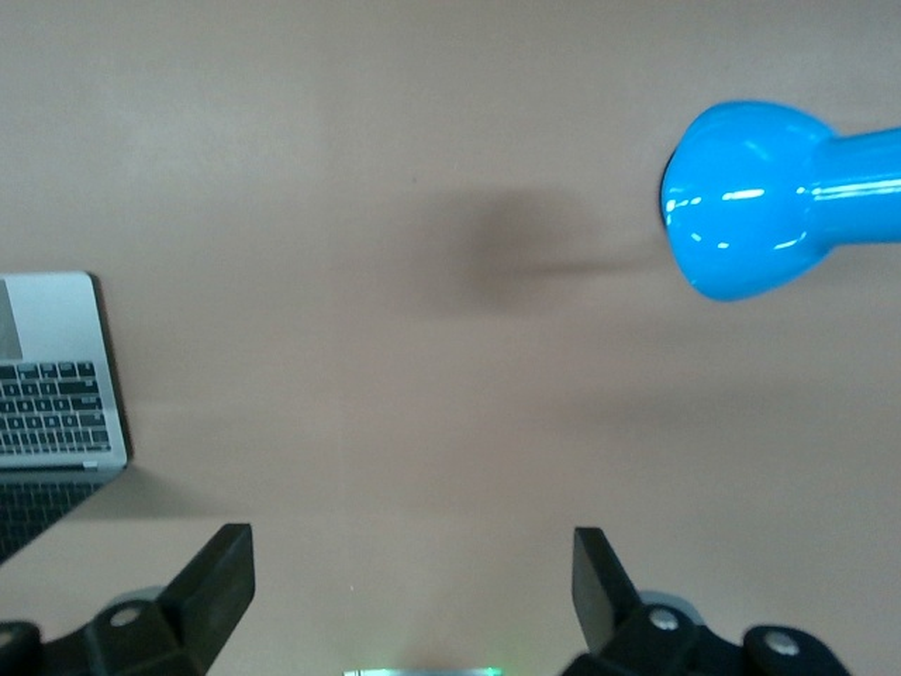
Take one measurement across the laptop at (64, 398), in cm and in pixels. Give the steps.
Real size ≈ 23.5 cm
Endpoints: (64, 272), (64, 514)
Size in the image = 514 − 272 = 242 px
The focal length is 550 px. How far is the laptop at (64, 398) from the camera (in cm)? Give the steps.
Depth = focal length × real size / size in the image = 550 × 23.5 / 242 = 53.4 cm
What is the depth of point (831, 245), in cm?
28.4
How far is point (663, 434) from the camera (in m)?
0.601
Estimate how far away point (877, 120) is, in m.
0.527
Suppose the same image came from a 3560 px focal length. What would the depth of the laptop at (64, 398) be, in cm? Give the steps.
Depth = focal length × real size / size in the image = 3560 × 23.5 / 242 = 345.7 cm
